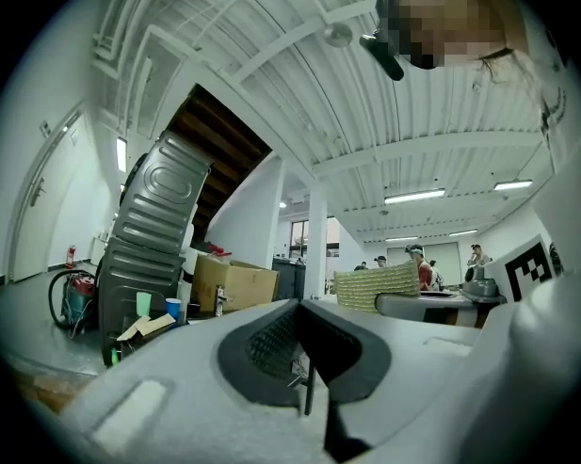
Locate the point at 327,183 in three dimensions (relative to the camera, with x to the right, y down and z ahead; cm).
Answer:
(68.4, -92.2, 253.3)

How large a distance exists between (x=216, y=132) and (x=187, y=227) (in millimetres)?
1354

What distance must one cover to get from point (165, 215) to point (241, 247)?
106.4cm

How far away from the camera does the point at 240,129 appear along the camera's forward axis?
5.006 feet

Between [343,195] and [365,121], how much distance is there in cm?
167.6

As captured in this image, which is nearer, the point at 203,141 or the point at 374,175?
the point at 203,141

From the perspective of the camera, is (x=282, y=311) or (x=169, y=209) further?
(x=169, y=209)

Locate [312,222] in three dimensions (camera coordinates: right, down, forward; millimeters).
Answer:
(352, -154, 2289)

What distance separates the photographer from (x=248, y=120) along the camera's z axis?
1.31 meters

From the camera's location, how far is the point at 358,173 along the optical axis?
2224 mm

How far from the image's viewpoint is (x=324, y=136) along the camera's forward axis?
1.66m

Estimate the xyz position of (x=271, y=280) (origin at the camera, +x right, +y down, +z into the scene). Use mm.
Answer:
(-166, 429, 1204)

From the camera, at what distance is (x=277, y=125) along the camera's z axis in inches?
57.16

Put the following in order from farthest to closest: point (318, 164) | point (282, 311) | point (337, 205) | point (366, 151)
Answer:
1. point (337, 205)
2. point (318, 164)
3. point (366, 151)
4. point (282, 311)

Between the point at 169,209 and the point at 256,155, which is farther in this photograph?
the point at 256,155

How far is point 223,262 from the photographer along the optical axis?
108.9cm

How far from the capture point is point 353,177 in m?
2.35

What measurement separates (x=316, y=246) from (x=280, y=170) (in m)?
1.20

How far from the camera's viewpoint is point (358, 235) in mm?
4317

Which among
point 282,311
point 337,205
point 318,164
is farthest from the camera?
point 337,205

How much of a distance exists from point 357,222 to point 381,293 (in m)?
4.21

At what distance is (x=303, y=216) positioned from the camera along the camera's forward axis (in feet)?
14.67

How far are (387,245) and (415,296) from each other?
5102 mm
